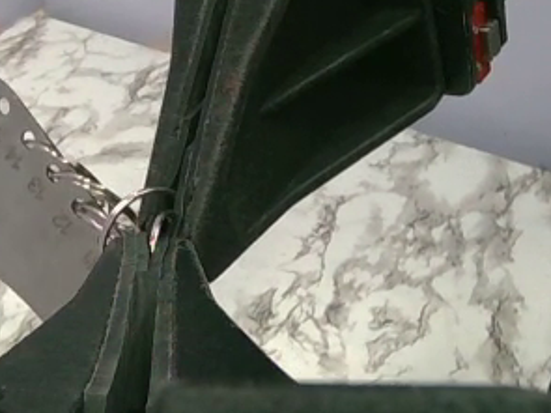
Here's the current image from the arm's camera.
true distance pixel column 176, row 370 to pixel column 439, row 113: 76.8 centimetres
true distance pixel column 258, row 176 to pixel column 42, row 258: 5.8 centimetres
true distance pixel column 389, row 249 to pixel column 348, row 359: 13.2 centimetres
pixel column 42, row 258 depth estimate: 17.5 centimetres
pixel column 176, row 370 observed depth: 8.3 centimetres
